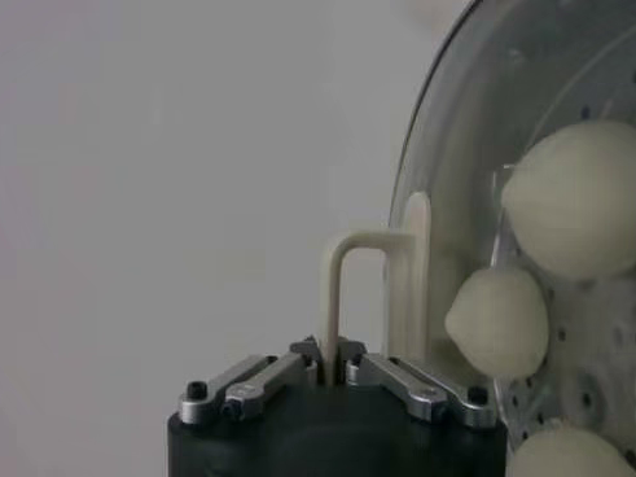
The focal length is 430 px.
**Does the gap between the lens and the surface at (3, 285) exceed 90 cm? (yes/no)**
No.

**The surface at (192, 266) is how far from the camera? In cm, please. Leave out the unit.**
47.7

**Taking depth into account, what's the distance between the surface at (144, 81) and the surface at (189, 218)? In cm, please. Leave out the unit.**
16.0

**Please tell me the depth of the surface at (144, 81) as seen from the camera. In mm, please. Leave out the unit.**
467

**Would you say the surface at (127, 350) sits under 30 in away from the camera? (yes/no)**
Yes.

